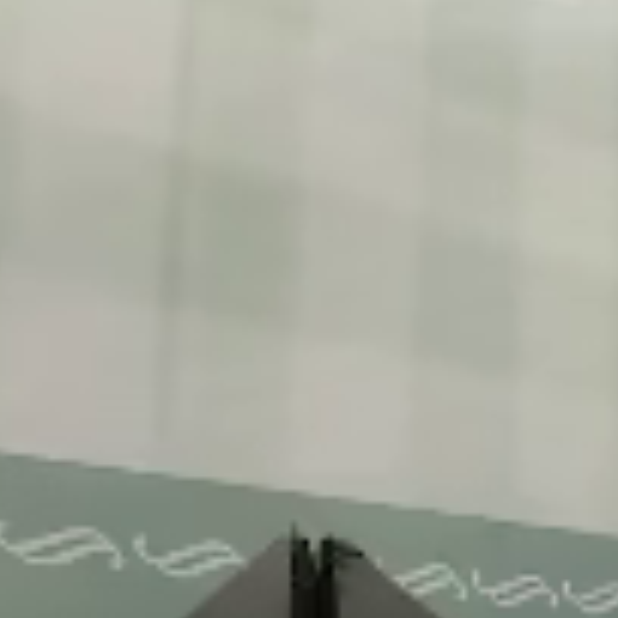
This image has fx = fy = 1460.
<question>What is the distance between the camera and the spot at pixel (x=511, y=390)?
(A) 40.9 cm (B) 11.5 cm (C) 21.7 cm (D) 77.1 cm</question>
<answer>(A)</answer>
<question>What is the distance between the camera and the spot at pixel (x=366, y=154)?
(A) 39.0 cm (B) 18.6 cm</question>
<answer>(A)</answer>
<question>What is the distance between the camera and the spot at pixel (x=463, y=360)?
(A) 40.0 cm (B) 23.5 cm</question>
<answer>(A)</answer>
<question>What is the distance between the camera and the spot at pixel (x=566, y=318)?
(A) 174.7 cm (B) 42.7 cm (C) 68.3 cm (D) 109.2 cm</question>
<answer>(B)</answer>
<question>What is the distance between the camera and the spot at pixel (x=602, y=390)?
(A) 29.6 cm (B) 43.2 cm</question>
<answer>(B)</answer>
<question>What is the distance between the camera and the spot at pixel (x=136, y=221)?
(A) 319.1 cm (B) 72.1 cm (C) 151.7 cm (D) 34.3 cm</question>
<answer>(D)</answer>
